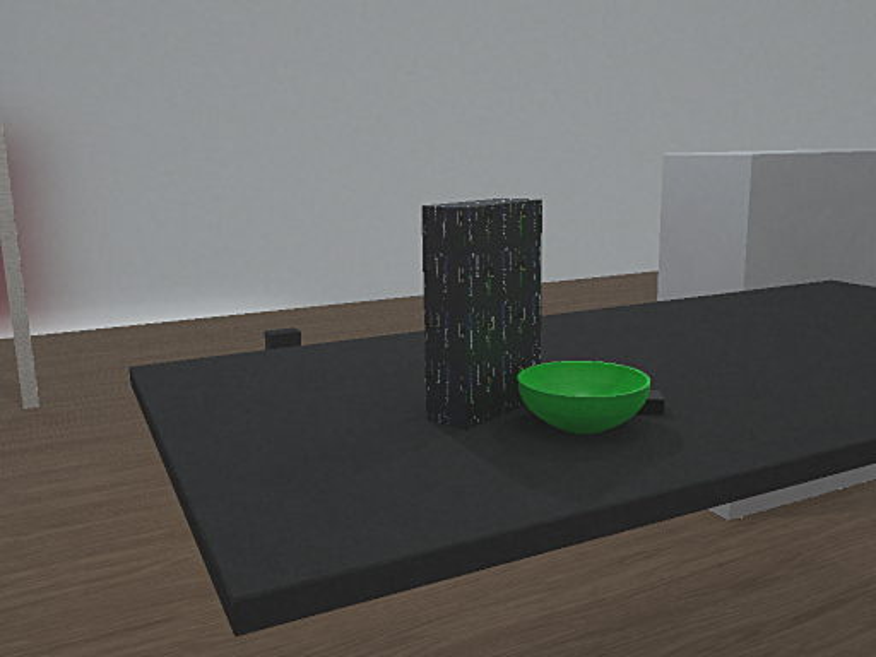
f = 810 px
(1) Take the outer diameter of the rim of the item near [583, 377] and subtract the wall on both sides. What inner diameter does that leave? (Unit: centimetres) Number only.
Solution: 14
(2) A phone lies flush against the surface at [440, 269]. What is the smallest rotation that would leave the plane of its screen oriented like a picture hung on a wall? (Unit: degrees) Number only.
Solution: 0
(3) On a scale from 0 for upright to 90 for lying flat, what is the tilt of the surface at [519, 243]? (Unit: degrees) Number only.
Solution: 0
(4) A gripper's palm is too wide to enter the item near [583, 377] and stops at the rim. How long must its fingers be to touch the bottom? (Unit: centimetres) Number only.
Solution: 5
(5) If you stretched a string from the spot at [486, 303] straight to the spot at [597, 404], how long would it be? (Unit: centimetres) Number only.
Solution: 17
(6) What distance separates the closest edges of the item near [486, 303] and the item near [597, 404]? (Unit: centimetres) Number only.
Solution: 2
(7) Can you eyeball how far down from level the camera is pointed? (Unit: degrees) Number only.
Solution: 13
